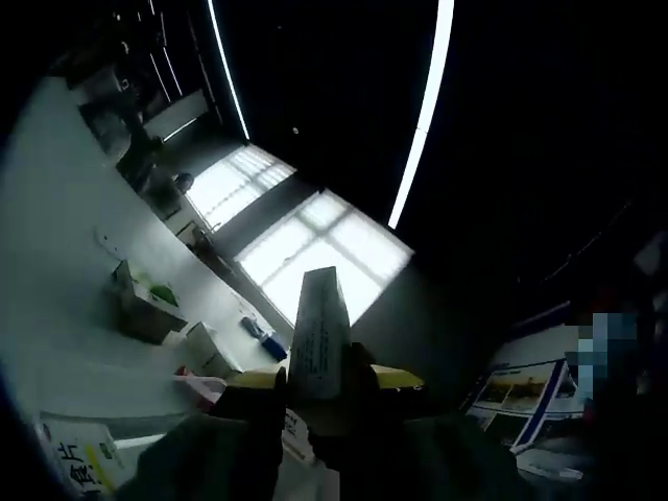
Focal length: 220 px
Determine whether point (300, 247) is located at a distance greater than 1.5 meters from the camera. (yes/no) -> yes
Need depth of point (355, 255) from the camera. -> 2.96 meters
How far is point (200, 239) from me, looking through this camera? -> 2.76 meters
